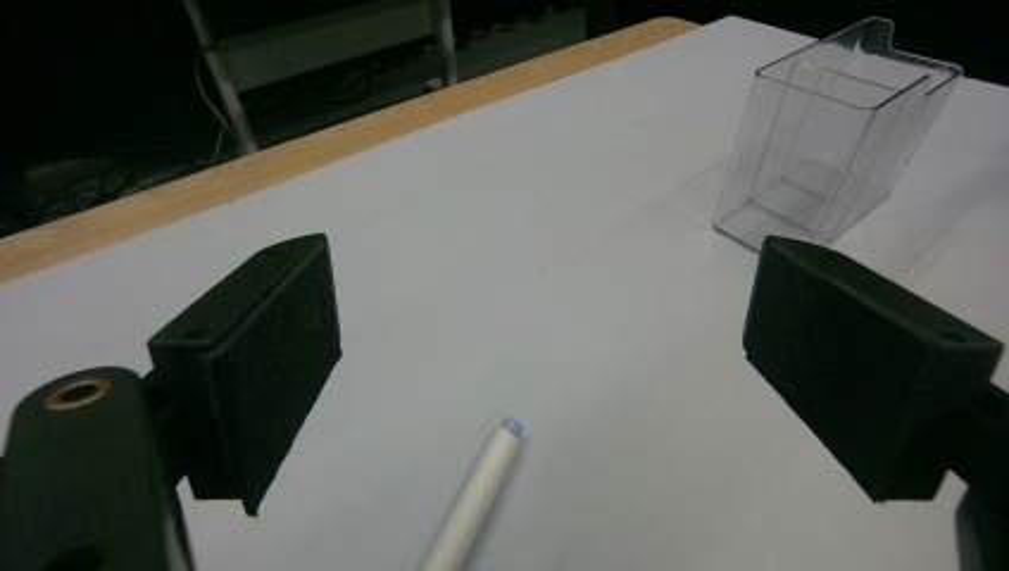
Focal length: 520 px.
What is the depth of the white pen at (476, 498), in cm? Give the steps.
Real size ≈ 1.7 cm
Endpoints: (460, 490), (497, 509)
Size in pixels = √((497 - 460)² + (509 - 490)²) = 42 px
Depth = focal length · real size / size in pixels = 520 · 1.7 / 42 = 21.0 cm
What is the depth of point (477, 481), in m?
0.212
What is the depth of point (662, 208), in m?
0.358
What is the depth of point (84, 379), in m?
0.065
